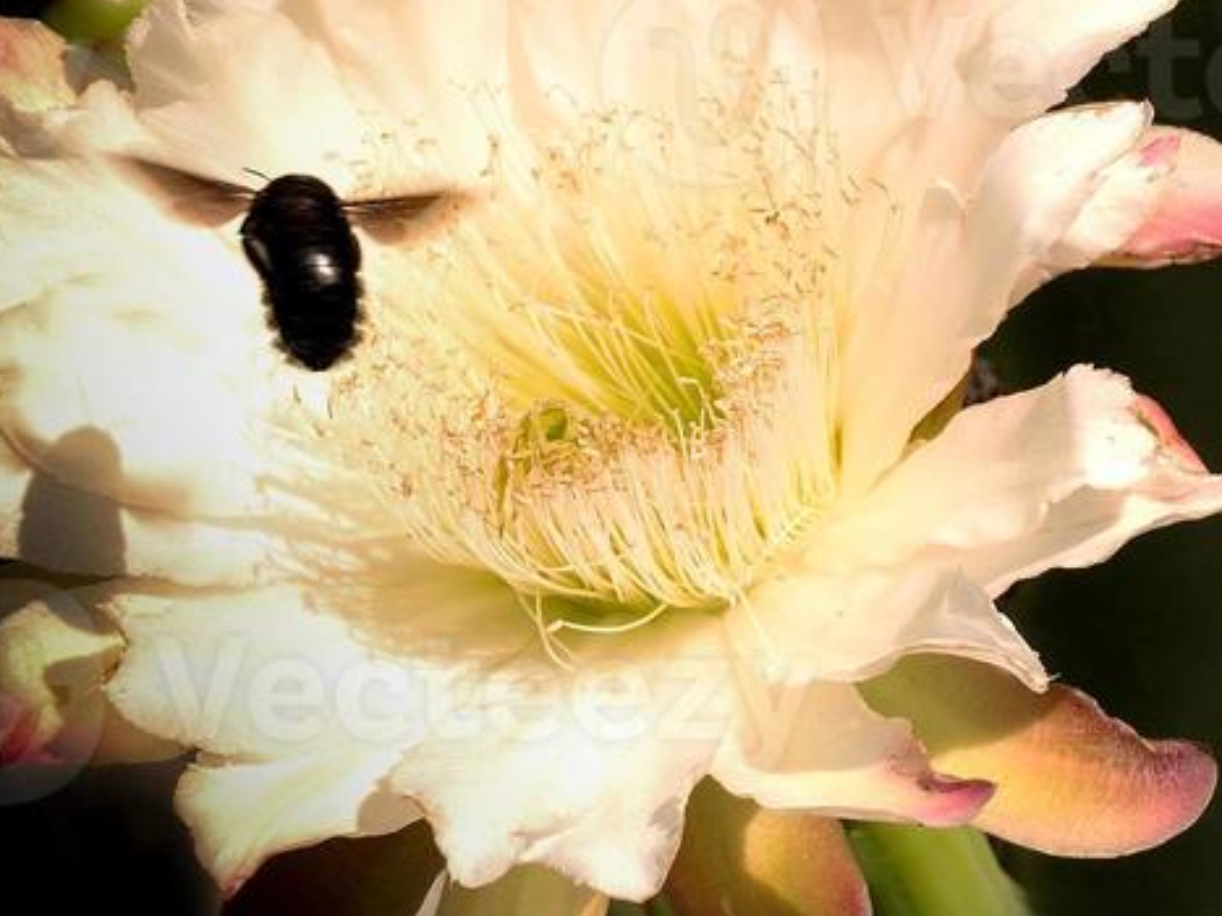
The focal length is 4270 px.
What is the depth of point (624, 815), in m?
0.41
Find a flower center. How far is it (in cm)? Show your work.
Pixel: (616, 365)
Endpoints: (459, 563), (809, 124)
Size in pixels = sqrt((809 - 459)^2 + (563 - 124)^2) = 561 px
Physical size ≈ 6.2 cm
Distance = focal length * physical size / size in pixels = 4270 * 6.2 / 561 = 47.2 cm
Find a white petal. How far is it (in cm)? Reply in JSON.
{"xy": [1032, 485], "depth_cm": 40.4}
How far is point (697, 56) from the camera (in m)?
0.45
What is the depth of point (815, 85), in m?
0.45
